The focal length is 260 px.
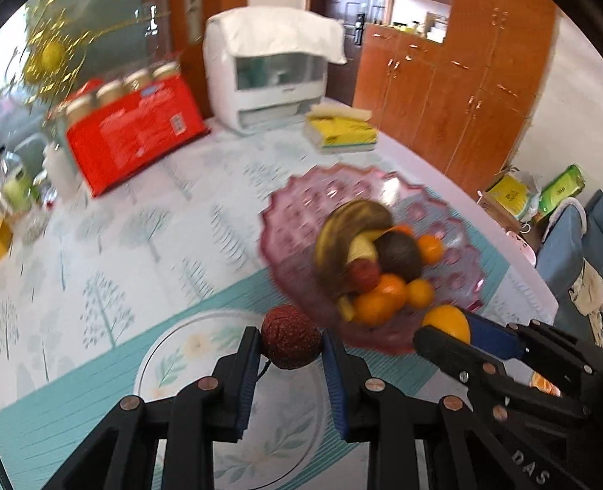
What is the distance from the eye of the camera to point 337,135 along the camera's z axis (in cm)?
48.8

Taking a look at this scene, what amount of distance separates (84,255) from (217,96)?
16.85 inches

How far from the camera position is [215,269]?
31.6 cm

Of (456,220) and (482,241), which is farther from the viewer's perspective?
(482,241)

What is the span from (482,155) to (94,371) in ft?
6.622

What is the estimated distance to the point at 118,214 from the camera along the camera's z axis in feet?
1.212

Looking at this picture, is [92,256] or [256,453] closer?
[256,453]

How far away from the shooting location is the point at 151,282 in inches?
11.60

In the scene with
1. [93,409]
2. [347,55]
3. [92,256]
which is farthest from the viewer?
[347,55]

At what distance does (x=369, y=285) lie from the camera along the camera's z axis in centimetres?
23.0

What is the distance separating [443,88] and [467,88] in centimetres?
18.8

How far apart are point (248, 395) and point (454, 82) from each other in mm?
1968

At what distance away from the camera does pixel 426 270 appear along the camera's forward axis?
320 mm

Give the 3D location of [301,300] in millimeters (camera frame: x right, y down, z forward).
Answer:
(0, 49, 226)

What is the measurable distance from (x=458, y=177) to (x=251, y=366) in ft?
6.530

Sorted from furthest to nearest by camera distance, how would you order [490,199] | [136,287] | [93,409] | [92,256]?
[490,199] → [92,256] → [136,287] → [93,409]

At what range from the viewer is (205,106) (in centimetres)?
57.2

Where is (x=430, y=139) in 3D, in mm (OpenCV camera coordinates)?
(964, -803, 1681)

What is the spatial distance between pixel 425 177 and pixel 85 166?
68.2cm

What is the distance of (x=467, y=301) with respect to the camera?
0.796 feet

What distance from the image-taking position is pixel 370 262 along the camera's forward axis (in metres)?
0.236

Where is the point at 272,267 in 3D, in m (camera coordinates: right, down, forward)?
(-0.027, 0.021, 0.244)

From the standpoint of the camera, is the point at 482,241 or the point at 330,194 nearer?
the point at 330,194
